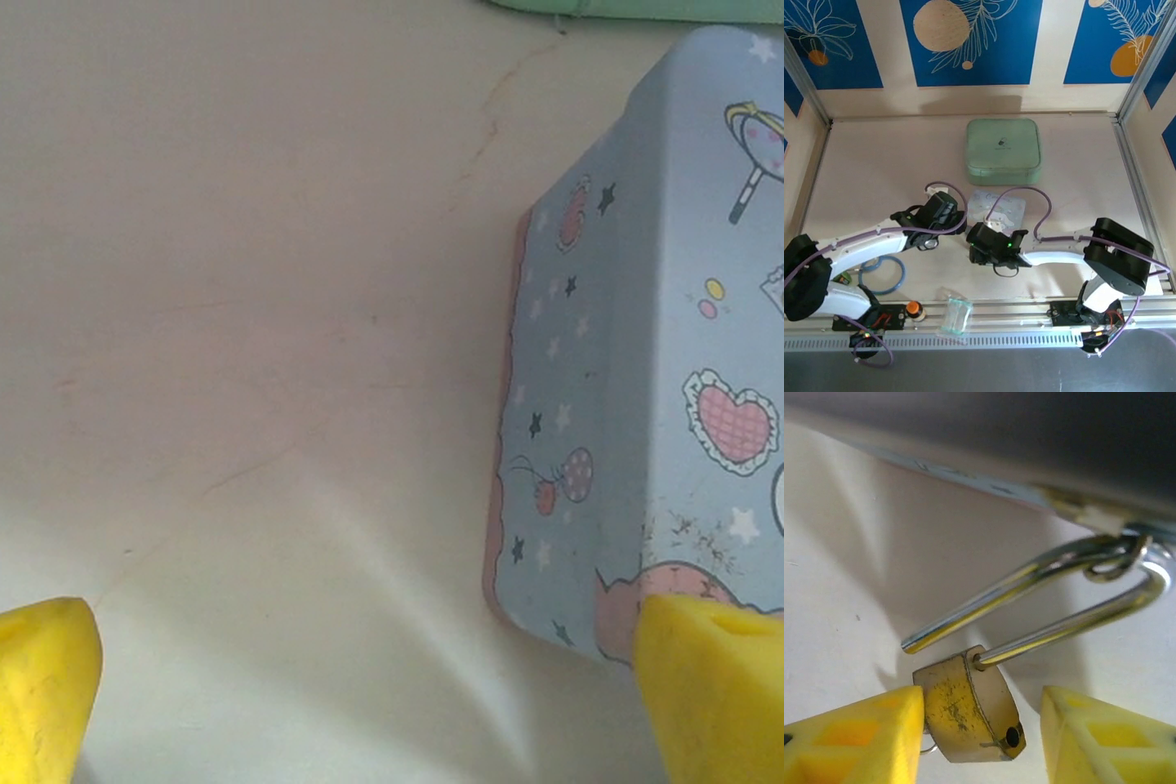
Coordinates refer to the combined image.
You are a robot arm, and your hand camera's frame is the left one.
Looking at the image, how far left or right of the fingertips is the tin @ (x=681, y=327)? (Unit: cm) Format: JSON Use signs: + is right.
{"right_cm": 5.5}
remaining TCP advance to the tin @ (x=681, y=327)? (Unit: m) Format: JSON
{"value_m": 0.037}
